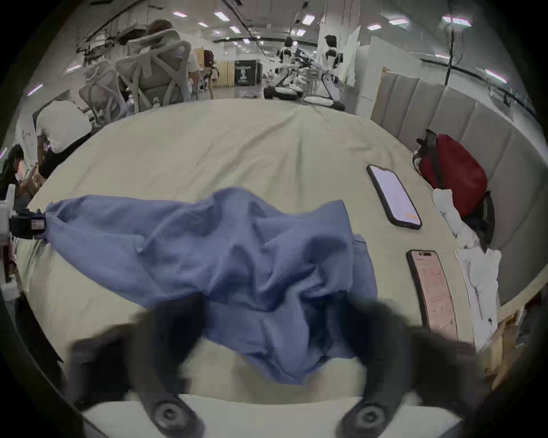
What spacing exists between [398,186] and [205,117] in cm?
60.3

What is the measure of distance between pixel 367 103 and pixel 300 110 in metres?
2.474

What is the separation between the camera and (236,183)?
0.748 feet

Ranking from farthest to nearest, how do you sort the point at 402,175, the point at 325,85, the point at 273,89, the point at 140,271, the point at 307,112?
the point at 273,89 → the point at 325,85 → the point at 307,112 → the point at 402,175 → the point at 140,271

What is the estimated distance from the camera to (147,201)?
0.226m

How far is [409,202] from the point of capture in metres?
0.237

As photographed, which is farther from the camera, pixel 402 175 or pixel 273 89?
pixel 273 89

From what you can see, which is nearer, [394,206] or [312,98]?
[394,206]

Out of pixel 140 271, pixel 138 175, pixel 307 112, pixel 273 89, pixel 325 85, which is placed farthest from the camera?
pixel 273 89

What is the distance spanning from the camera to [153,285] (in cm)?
15.7

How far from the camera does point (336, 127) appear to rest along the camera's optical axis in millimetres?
480

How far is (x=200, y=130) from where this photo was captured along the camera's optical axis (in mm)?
374

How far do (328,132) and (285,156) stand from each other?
23.7 cm

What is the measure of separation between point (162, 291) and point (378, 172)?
0.421 metres

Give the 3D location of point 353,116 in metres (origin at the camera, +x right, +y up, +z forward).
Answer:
(0.446, 0.578, 0.721)

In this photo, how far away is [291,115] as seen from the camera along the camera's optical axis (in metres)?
0.518

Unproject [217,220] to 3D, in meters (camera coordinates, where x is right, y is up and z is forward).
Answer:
(-0.080, -0.002, 0.219)

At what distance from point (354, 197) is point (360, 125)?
1.845 ft

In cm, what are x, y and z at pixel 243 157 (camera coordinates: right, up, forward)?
(-5.5, 11.1, 27.7)

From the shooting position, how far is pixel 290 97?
2707mm

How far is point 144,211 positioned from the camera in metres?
0.214

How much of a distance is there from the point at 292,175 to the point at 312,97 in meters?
2.750

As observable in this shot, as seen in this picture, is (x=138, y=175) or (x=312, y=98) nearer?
(x=138, y=175)
